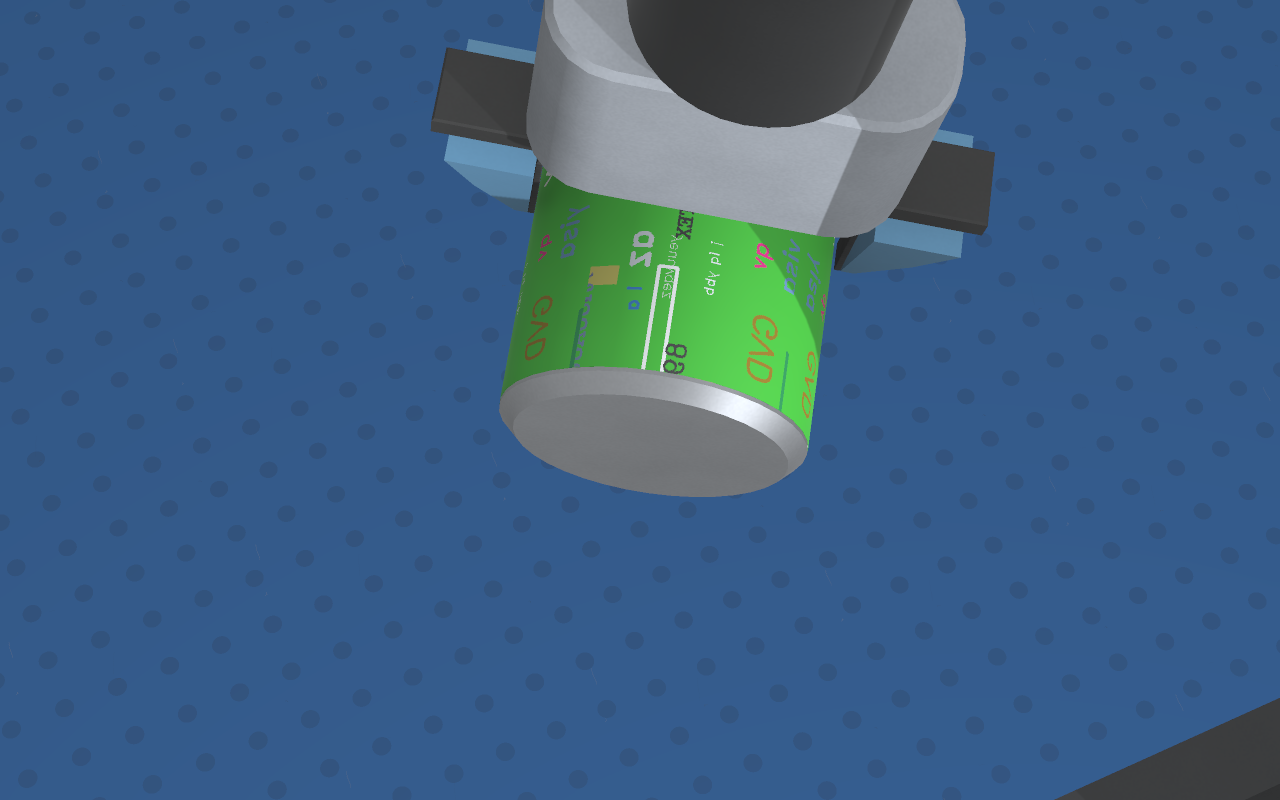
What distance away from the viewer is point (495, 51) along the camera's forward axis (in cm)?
49.2

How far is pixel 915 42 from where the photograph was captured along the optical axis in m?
0.44

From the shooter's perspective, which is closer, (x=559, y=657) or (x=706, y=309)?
(x=706, y=309)

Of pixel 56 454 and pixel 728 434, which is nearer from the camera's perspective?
pixel 728 434

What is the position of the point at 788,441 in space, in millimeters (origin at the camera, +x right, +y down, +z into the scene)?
(34, 10, 505)

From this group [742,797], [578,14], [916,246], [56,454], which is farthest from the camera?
[56,454]

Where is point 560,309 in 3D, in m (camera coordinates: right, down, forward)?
(-0.018, -0.021, 0.500)

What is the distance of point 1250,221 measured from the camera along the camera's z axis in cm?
170.0

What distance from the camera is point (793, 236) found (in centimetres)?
51.0

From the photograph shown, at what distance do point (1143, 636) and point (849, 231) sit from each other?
3.716 ft

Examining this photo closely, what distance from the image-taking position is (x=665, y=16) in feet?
1.33

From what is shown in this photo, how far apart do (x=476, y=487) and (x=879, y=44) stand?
1.20 meters

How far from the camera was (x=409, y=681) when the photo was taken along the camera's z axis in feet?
5.00

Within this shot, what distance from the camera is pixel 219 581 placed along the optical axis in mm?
1554

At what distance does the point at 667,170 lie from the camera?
1.508ft

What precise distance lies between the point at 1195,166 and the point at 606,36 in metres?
1.37

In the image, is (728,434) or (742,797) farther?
(742,797)

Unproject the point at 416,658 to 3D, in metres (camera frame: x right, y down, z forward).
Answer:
(-0.157, 0.181, 1.531)

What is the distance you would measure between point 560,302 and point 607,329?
0.02m

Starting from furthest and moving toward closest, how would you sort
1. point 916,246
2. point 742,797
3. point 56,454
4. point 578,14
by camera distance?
point 56,454 > point 742,797 > point 916,246 > point 578,14

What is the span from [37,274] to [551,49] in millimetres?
1308

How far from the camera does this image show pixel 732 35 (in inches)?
15.55

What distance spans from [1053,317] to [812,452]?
21.9 centimetres
